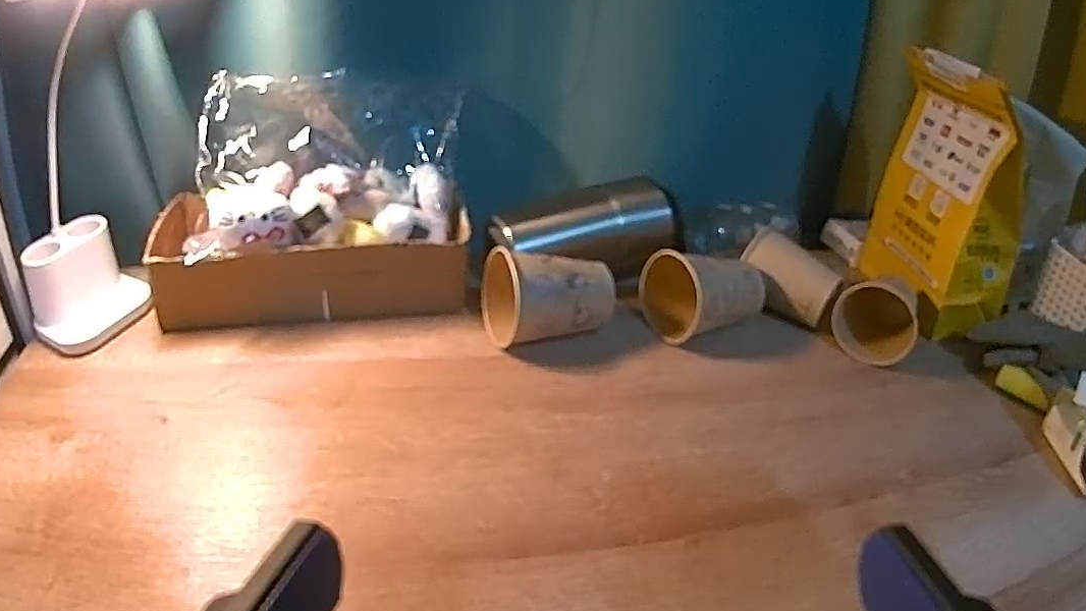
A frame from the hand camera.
> Sliding the paper cup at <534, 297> away from the desk lamp? Push it left or right, as the camera sees it?
Options: right | left
right
> If the paper cup were moved halfway toward the desk lamp, would it then be left of the desk lamp in the camera's view?
Options: yes | no
no
> Pushing the cardboard box at <302, 283> from its right side in the image, would it travel toward the edge or the middle of the photo?
Options: the middle | the edge
the edge
